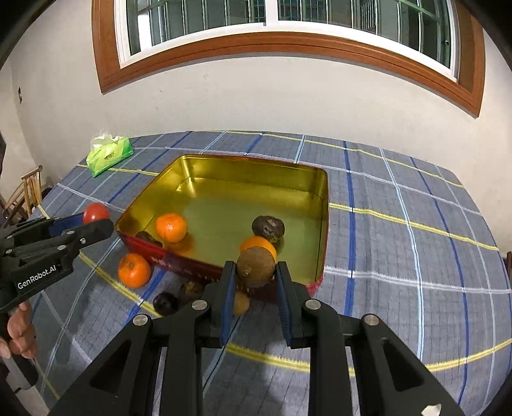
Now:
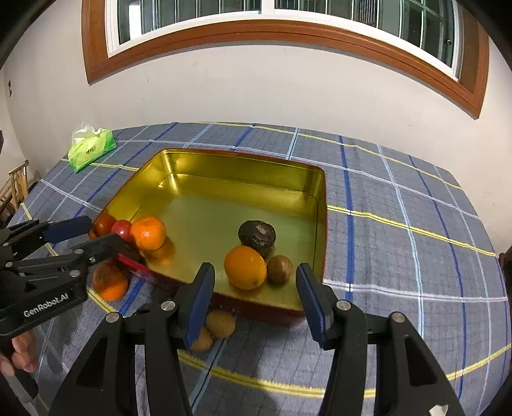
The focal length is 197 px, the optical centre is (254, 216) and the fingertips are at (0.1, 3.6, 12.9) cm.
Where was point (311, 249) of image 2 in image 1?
[316, 240]
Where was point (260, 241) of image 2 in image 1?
[271, 232]
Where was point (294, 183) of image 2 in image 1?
[301, 185]
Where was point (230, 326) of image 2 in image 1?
[245, 304]
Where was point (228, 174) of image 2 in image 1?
[241, 177]
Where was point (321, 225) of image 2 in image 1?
[324, 221]
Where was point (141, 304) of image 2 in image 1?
[162, 289]
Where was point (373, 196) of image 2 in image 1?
[374, 194]
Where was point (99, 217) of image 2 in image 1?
[122, 216]
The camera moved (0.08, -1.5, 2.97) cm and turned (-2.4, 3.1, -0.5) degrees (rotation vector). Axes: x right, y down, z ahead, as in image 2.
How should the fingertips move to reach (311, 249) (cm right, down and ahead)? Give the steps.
Match in image 1: (316, 240)
Lens distortion: small
With the camera's turn undone = (316, 240) rotated by (2.4, -3.1, 0.5) degrees = (304, 232)
Shift in y = 232 - 249 = -17 px
Pixels from centre = 232 - 216 = 16 px
Depth = (focal length * move down - pixels from centre * move ahead) / shift = (197 * (-1.5) - 16 * 2.97) / (-17) = (-295.5 - 47.52) / (-17) = -343.02 / (-17) = 20.2 cm
Right of the camera: about 6.1 cm
Down from the camera: about 3.5 cm
Offset = (right, down, depth) - fingertips = (6.1, 3.5, 20.2) - (0.1, 3.6, 12.9) = (6.0, -0.1, 7.3) cm
Is that point where the fingertips would close? no
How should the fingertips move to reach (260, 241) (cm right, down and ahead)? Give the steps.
Match in image 1: (271, 232)
Lens distortion: small
With the camera's turn undone = (271, 232) rotated by (2.4, -3.1, 0.5) degrees = (260, 224)
Shift in y = 224 - 241 = -17 px
Pixels from centre = 224 - 216 = 8 px
Depth = (focal length * move down - pixels from centre * move ahead) / shift = (197 * (-1.5) - 8 * 2.97) / (-17) = (-295.5 - 23.76) / (-17) = -319.26 / (-17) = 18.8 cm
Right of the camera = (x - centre x) * depth / focal length = (260 - 254) * 18.8 / 197 = 0.6 cm
Down from the camera = (y - centre y) * depth / focal length = (241 - 216) * 18.8 / 197 = 2.4 cm
Offset = (right, down, depth) - fingertips = (0.6, 2.4, 18.8) - (0.1, 3.6, 12.9) = (0.5, -1.2, 5.9) cm
Is that point where the fingertips would close? no
